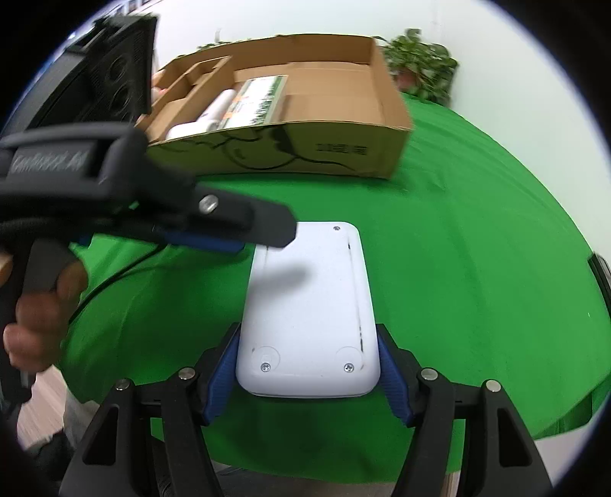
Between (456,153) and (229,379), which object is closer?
(229,379)

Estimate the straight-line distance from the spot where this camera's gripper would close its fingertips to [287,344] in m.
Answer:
0.033

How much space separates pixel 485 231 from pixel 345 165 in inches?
6.00

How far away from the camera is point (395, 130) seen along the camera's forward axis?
15.7 centimetres

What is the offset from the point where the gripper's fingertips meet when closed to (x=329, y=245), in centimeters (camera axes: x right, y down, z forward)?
(1.2, -4.7, 0.6)

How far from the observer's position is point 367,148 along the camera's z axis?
182 mm

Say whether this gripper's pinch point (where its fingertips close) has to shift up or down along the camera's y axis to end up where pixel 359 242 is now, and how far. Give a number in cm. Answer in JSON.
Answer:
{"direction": "up", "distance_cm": 4.9}

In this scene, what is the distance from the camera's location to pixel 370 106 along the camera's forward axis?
10.35 inches

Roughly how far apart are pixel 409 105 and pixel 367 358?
0.763 m

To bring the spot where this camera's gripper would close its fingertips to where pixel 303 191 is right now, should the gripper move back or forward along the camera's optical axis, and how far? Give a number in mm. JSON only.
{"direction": "forward", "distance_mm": 78}

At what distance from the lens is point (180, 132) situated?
0.199 meters

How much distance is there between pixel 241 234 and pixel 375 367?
0.254ft

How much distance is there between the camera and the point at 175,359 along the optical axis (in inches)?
4.52

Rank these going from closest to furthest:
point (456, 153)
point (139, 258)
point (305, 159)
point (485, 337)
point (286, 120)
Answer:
point (485, 337) < point (139, 258) < point (305, 159) < point (286, 120) < point (456, 153)

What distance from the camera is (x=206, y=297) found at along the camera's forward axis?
0.142 metres

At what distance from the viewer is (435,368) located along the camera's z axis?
107mm

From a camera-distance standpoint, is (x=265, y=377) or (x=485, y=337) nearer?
(x=265, y=377)

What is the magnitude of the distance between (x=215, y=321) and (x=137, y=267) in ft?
0.314

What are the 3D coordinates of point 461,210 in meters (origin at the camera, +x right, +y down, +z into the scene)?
(0.156, -0.054, 0.195)

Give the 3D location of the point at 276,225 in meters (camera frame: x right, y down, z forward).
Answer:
(-0.013, -0.016, 0.094)

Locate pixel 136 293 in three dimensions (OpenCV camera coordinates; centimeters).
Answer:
(-13.1, 2.2, 14.3)

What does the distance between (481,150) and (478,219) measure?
29.4 centimetres

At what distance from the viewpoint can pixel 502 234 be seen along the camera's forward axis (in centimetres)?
17.6

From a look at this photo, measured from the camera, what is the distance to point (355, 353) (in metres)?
0.094

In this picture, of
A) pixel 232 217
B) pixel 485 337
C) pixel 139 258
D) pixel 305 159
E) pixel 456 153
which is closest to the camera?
pixel 232 217

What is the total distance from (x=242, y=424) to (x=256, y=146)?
0.691ft

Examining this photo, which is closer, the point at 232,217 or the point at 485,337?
the point at 232,217
